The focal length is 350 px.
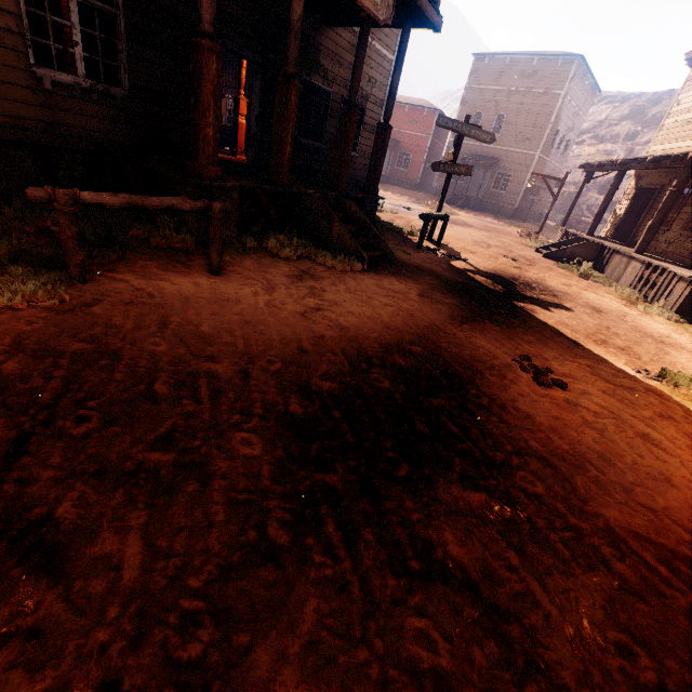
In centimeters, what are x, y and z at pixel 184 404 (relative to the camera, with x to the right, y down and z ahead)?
(-113, 41, 243)

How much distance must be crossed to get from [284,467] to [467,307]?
4560 mm

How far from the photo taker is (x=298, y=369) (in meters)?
3.12

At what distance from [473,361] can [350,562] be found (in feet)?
9.37

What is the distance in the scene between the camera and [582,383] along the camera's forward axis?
4.06 metres

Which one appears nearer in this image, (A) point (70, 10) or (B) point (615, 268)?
(A) point (70, 10)

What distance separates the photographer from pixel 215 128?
5.06m

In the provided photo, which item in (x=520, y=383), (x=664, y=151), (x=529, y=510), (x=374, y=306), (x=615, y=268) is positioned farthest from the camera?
(x=664, y=151)

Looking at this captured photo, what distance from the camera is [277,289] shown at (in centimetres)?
461

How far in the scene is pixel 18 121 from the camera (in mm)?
5340

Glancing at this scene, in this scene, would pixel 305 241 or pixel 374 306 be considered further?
pixel 305 241

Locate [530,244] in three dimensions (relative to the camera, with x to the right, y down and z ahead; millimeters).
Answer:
(8458, -4638, 15875)

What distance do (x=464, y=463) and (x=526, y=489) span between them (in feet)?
1.43

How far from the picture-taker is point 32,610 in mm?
1317

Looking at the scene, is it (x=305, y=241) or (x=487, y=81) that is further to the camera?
(x=487, y=81)

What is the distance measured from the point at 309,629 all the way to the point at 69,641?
88 cm

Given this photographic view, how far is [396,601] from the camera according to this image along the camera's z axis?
1610 millimetres

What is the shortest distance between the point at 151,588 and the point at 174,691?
1.24ft

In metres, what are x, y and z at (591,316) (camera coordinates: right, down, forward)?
(4.97, -0.60, 6.98)

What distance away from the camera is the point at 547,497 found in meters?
2.39

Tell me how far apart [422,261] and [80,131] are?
6.96 metres

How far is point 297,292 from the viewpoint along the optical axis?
4.72m

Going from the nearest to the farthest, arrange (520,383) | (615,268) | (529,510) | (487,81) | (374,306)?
(529,510) < (520,383) < (374,306) < (615,268) < (487,81)
